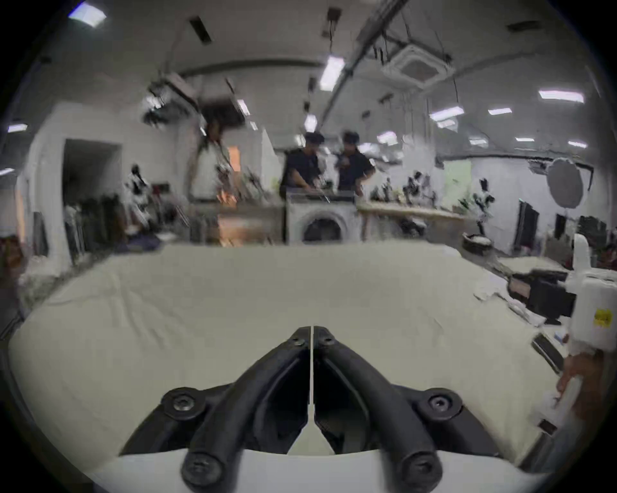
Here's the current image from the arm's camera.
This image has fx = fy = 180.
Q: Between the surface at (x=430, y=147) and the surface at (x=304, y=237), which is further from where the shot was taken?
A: The surface at (x=430, y=147) is farther.
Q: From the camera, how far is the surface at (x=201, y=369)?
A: Its depth is about 0.25 metres.
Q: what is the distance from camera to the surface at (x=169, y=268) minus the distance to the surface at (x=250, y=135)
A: Looks like -4.76 metres.
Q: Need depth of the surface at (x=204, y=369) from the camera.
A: Close to 0.25 metres.
